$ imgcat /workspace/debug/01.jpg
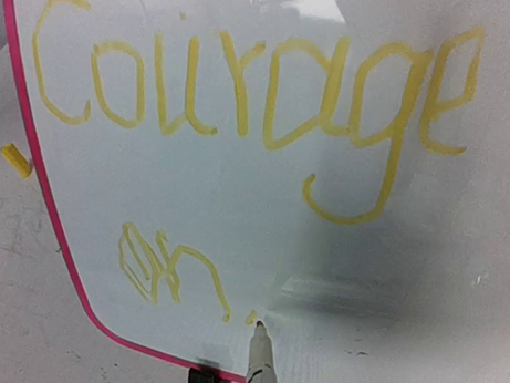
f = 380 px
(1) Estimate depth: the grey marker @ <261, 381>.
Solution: Approx. 0.094 m.
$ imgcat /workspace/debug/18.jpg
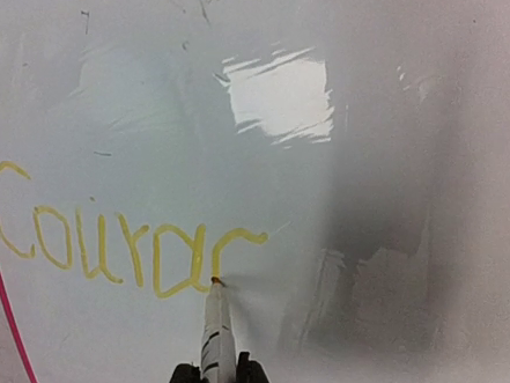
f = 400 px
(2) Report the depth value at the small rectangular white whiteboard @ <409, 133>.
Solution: Approx. 0.112 m.
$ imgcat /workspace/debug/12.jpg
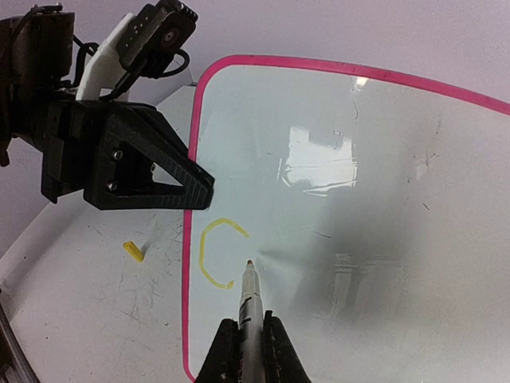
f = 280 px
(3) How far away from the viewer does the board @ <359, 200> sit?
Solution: Approx. 0.125 m.
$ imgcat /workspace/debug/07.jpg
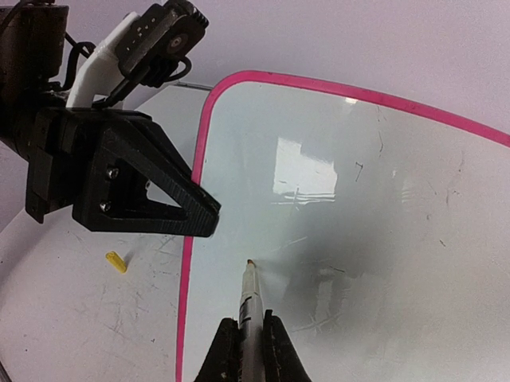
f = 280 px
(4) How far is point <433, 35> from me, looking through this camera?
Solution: Approx. 0.348 m.
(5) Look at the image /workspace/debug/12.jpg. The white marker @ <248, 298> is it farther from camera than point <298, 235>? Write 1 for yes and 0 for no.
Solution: 0
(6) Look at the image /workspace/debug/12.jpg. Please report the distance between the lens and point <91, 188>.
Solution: Approx. 0.158 m.
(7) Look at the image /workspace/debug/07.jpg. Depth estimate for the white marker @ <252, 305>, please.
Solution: Approx. 0.102 m.
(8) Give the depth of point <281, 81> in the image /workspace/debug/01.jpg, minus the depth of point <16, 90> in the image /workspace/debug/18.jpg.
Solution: -0.035 m.
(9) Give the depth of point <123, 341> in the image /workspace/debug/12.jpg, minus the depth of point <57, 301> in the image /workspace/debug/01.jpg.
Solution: 0.038 m.
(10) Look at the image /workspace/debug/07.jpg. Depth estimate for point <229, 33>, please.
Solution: Approx. 0.584 m.
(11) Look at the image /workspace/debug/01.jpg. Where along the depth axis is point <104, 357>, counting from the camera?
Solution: Approx. 0.223 m.
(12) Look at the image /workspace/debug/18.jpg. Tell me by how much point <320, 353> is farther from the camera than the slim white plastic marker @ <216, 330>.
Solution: Approx. 0.039 m.
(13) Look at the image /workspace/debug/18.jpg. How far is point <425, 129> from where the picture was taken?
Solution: Approx. 0.110 m.
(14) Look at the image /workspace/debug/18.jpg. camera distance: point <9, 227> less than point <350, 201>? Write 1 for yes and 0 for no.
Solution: 0
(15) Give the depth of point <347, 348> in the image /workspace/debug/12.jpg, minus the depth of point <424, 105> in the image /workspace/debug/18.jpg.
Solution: 0.041 m.
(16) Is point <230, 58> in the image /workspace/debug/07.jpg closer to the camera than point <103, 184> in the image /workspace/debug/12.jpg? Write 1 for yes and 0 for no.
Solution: 0
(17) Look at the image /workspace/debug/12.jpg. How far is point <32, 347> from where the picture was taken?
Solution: Approx. 0.286 m.
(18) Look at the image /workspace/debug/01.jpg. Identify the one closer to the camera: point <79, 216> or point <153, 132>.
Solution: Point <153, 132>.
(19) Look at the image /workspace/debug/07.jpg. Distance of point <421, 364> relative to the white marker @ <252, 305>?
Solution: Approx. 0.126 m.
